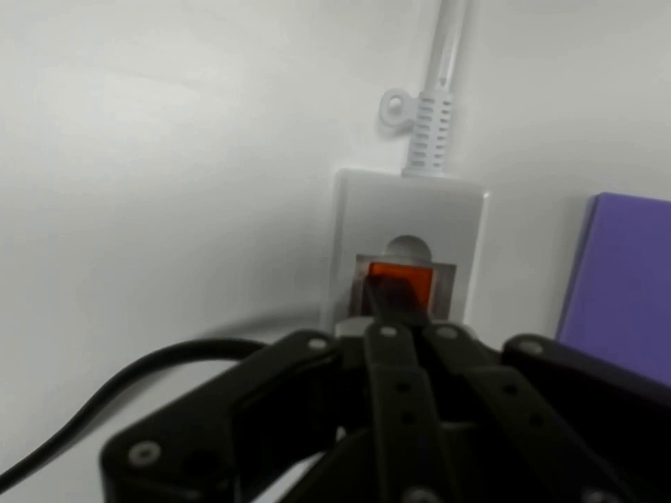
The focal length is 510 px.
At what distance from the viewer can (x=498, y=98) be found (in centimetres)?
19.5

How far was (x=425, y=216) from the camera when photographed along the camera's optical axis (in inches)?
6.43

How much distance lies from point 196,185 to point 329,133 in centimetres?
5.5

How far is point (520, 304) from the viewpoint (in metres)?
0.21

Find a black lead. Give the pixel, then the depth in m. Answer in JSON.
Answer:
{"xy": [84, 416], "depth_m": 0.209}

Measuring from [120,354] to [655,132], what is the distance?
0.23 meters

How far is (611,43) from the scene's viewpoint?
7.60 inches

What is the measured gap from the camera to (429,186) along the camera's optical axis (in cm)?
16.3

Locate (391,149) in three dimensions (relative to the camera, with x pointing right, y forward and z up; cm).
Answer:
(2.1, 19.6, 3.9)

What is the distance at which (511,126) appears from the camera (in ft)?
0.65

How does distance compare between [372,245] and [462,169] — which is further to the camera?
[462,169]

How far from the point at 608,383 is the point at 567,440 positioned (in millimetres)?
31

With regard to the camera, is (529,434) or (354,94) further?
(354,94)

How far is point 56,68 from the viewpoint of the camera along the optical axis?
186mm

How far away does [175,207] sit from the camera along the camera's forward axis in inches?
7.79

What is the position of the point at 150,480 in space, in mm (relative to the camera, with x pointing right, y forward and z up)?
(-29, 79, -36)

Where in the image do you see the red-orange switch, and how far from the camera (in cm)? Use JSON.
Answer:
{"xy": [417, 271], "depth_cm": 16.6}

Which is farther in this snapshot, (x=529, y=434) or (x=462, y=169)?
(x=462, y=169)

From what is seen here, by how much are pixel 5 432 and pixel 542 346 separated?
22.0 cm
